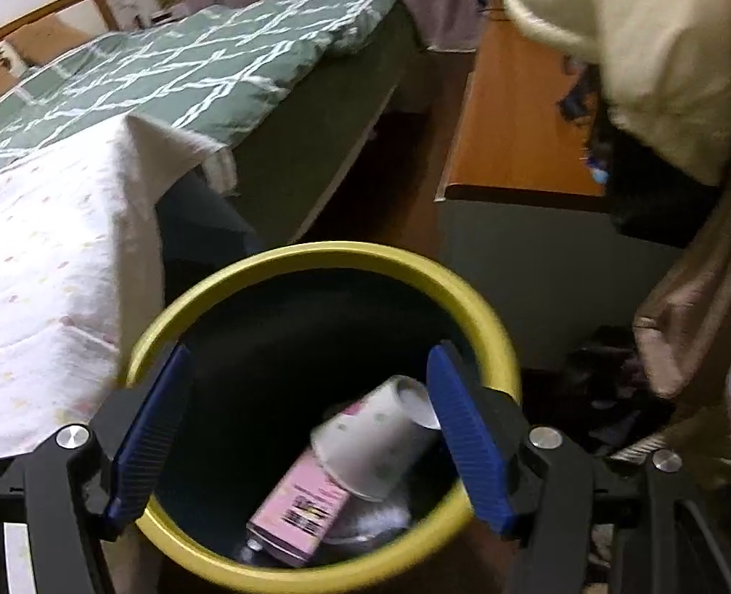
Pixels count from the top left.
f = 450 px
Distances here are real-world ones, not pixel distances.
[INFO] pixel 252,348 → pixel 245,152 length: 66.6 centimeters
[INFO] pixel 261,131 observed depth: 91.7 centimeters
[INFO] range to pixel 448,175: 58.5 centimeters
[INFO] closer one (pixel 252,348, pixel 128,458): pixel 128,458
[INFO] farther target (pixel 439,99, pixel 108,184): pixel 439,99
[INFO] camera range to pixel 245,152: 88.1 centimeters
